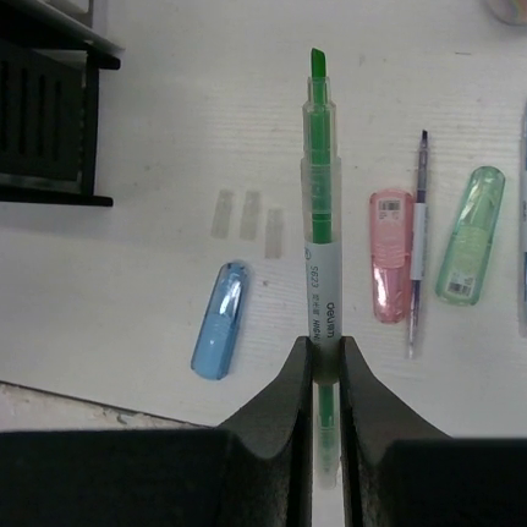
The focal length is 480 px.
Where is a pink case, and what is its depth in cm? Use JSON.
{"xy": [391, 206], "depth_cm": 30.1}
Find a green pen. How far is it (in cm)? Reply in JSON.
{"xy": [320, 164], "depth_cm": 11.6}
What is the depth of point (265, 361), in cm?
34.5
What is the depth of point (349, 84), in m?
0.312
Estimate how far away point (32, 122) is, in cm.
29.5
